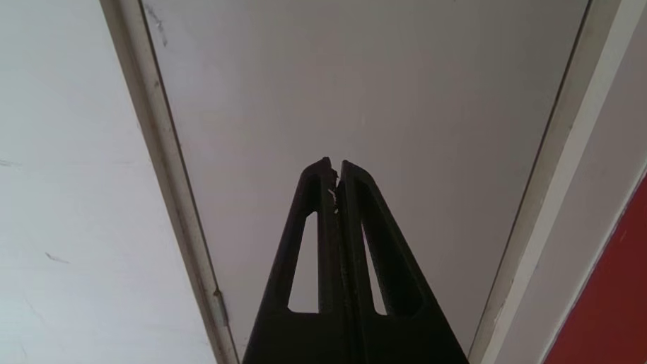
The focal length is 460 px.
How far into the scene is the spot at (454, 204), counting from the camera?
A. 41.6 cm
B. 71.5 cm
B. 71.5 cm

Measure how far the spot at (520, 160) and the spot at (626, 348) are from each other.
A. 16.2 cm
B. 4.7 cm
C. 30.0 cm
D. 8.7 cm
C. 30.0 cm

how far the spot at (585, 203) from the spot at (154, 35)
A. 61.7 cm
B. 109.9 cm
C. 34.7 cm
A. 61.7 cm

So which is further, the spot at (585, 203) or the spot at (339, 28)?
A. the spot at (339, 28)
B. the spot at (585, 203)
B. the spot at (585, 203)

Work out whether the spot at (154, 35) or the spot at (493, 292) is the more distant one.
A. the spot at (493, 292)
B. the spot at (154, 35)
A. the spot at (493, 292)

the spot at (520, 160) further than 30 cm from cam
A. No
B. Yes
B. Yes

